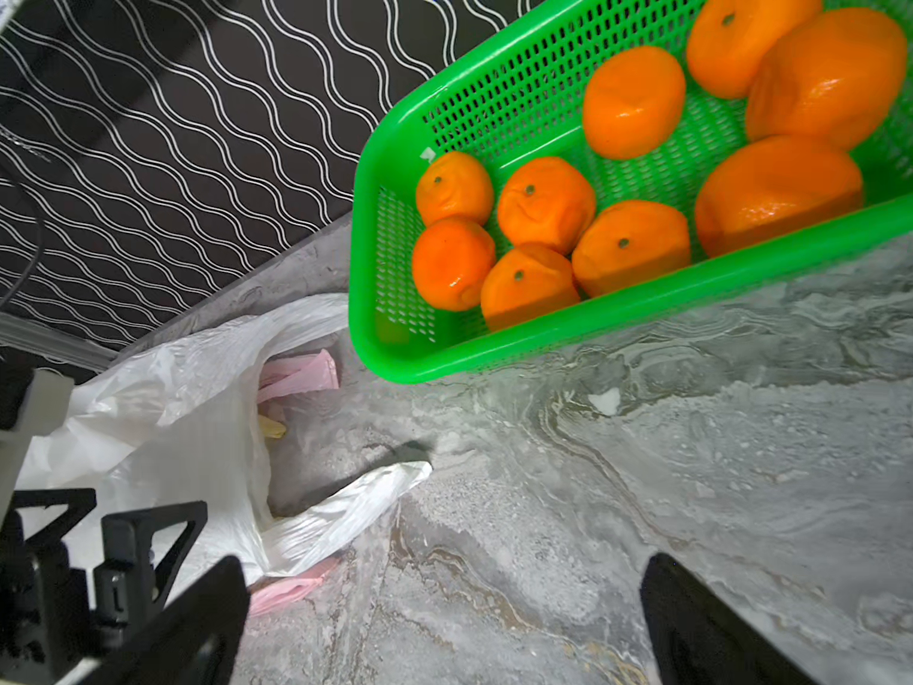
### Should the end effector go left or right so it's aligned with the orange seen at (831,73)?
right

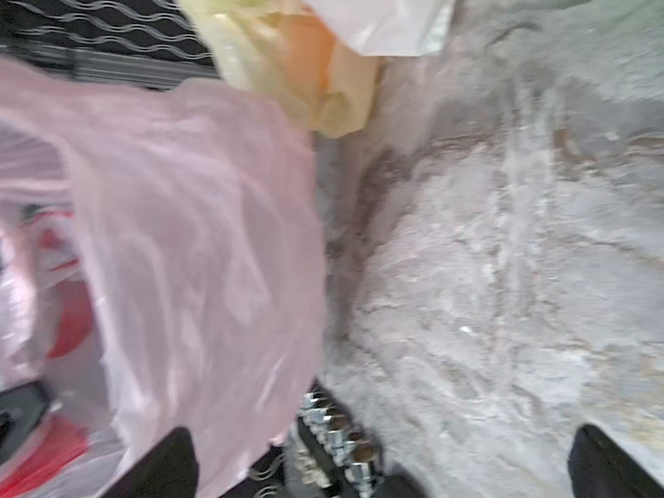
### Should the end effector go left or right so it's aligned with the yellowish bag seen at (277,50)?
left

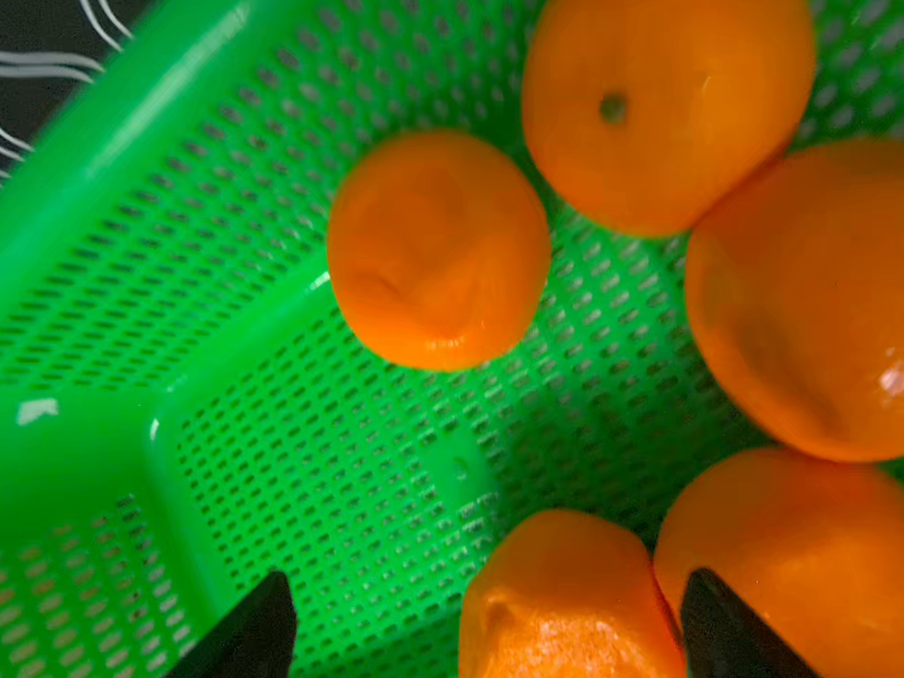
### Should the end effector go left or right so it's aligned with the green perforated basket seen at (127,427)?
left

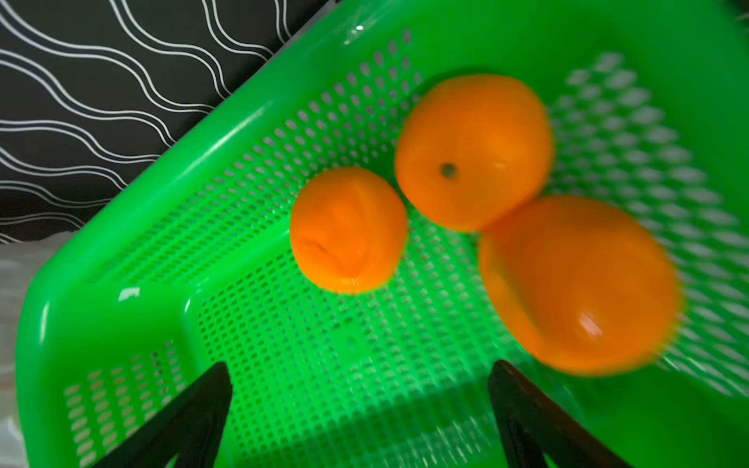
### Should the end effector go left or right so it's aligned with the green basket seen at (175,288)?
left

